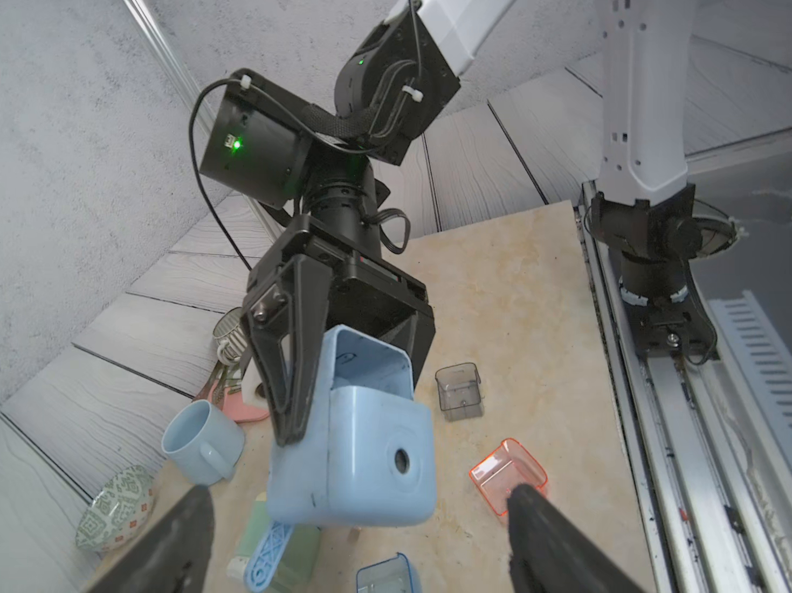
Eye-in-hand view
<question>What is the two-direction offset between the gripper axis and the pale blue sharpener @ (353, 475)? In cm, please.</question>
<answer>right: 0.1 cm, down: 2.4 cm</answer>
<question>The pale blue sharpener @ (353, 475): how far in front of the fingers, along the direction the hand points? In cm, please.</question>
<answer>2.4 cm</answer>
